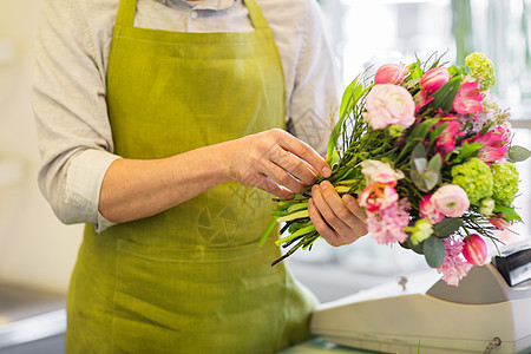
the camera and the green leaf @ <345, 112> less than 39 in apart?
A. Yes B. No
B
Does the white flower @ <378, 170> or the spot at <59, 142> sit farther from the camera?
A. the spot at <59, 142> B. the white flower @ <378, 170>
A
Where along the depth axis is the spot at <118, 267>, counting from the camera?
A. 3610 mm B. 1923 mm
B
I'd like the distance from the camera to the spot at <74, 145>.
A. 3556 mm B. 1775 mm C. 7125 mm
B
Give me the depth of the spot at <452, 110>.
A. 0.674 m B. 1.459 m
B
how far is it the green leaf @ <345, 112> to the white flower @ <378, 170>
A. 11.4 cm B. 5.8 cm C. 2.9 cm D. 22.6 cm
D
